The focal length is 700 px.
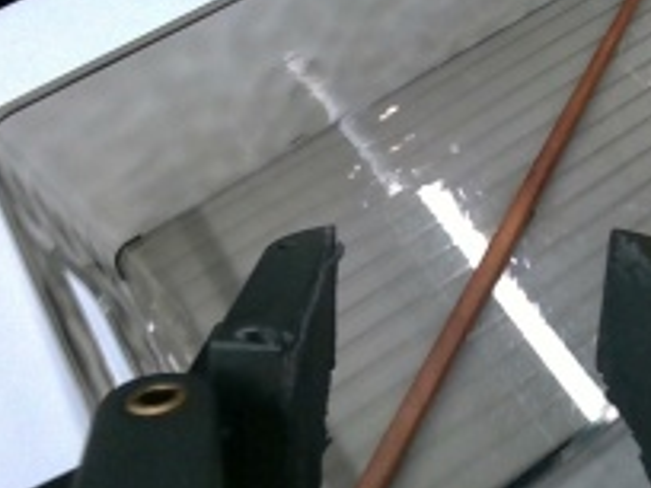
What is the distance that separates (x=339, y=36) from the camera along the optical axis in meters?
0.237

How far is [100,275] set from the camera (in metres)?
0.225

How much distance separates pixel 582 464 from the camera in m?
0.194

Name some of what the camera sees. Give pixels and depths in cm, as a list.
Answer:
- brown chopstick (524, 215): 23.0 cm

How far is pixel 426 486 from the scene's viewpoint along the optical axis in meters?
0.202

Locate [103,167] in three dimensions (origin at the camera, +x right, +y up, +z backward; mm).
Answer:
(-70, 25, -230)

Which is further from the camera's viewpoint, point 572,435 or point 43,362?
point 43,362

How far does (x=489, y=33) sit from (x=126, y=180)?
150 millimetres

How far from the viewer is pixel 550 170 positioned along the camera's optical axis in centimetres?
23.7

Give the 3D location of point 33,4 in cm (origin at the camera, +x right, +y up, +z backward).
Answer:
(-13.4, 11.2, -33.6)

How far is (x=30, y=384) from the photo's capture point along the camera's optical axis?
24.3 cm

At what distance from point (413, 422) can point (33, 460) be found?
0.121 m

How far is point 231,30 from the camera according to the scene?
214mm

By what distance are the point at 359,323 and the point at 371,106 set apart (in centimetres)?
8.9

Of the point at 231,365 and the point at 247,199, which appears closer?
the point at 231,365

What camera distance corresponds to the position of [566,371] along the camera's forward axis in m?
0.208

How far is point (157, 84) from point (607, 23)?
17.5 cm

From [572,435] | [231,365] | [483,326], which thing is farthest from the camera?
[483,326]
